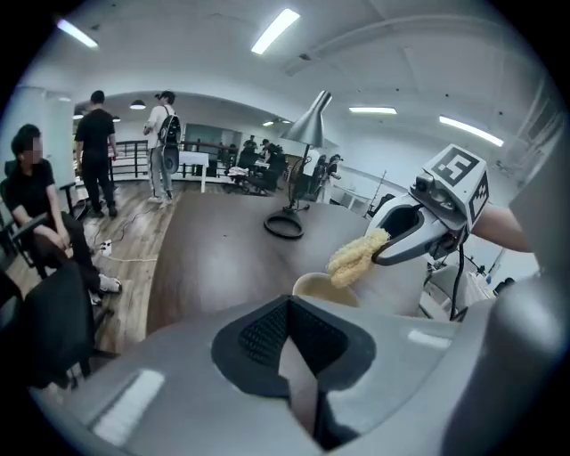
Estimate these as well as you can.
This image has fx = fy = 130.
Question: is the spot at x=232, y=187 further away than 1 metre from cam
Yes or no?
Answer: Yes

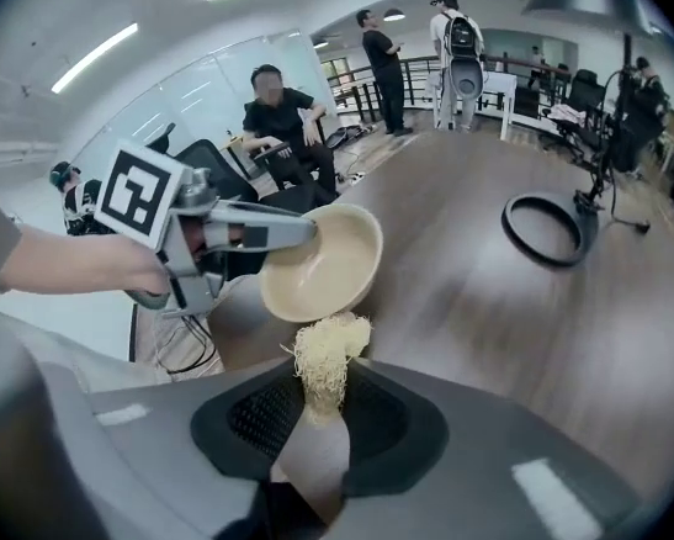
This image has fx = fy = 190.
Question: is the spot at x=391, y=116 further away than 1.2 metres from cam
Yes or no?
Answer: Yes

